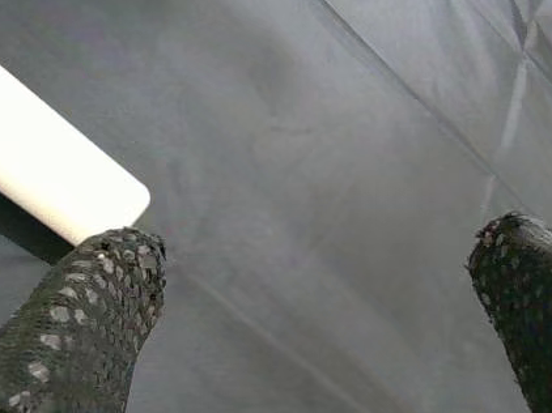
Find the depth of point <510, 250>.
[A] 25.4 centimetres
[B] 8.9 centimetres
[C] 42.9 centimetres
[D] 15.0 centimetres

B

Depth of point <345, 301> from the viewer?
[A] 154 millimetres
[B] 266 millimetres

B

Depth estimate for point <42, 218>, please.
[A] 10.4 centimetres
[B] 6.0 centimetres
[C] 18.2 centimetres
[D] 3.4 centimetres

C

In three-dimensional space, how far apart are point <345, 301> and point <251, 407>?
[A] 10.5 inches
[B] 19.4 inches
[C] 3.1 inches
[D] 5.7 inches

C

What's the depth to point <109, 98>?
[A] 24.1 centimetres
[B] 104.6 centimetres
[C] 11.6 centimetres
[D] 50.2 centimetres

A

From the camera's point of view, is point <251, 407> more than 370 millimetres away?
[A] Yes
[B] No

B

